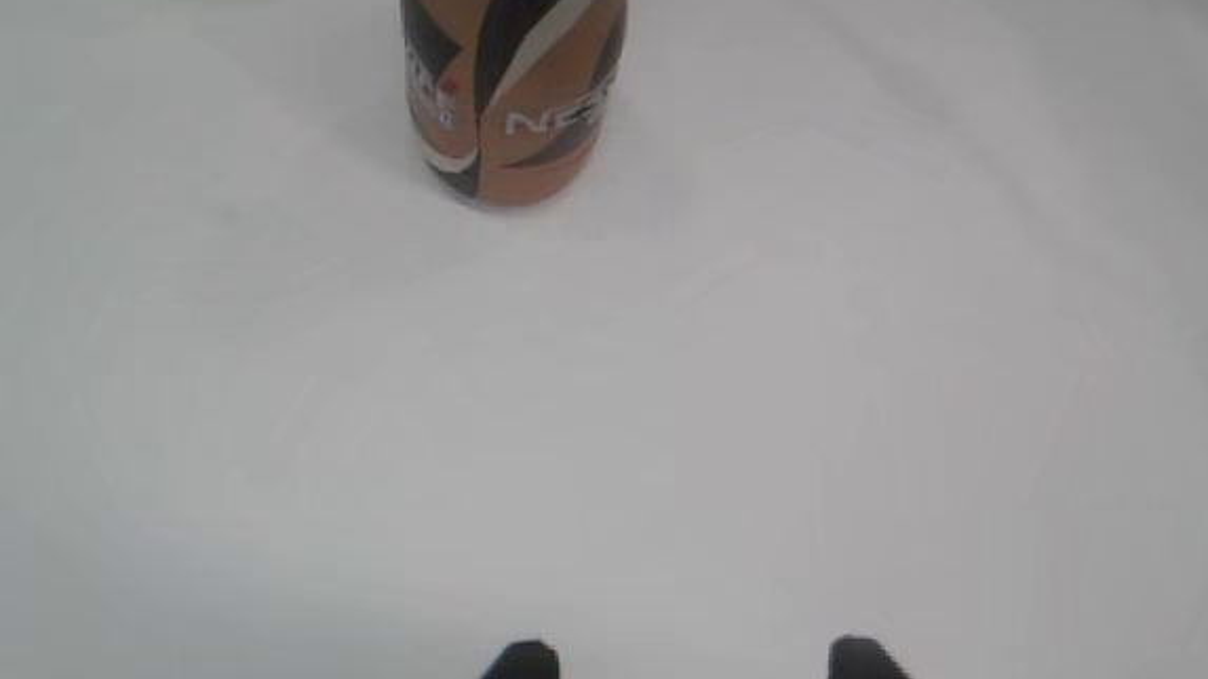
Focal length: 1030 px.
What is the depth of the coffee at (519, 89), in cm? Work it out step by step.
Actual span: about 5.6 cm
Endpoints: (405, 89), (610, 89)
Span in the image = 610 - 405 = 205 px
Distance = focal length * actual span / span in the image = 1030 * 5.6 / 205 = 28.1 cm
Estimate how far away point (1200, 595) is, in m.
0.360
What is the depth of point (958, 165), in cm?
36.8
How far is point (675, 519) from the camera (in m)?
0.324
